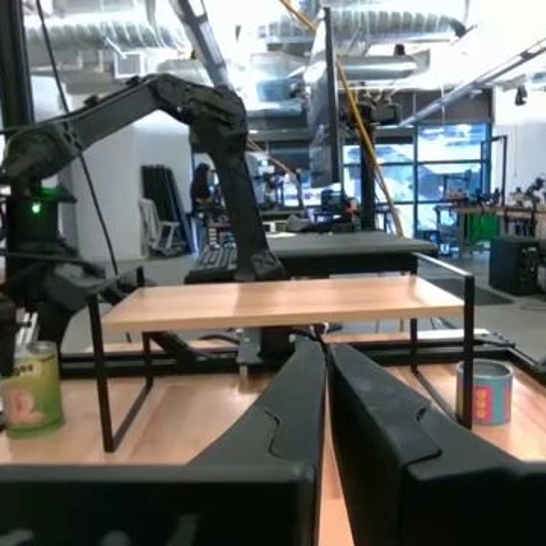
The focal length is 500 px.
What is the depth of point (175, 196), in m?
5.54
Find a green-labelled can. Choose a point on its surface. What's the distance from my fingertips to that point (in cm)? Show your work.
Where the fingertips would meet: at (330, 361), depth ~ 10.9 cm
Green-labelled can: at (32, 387), depth ~ 57.4 cm
Forward = object depth - fingertip depth = 57.4 - 10.9 = 46.5 cm
Right of the fingertips ~ -30.2 cm
Down from the fingertips ~ 11.0 cm
Distance = sqrt(forward**2 + right**2 + down**2) = sqrt(46.5**2 + (-30.2)**2 + 11.0**2) = 56.5 cm
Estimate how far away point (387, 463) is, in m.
0.07
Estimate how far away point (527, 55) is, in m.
4.95
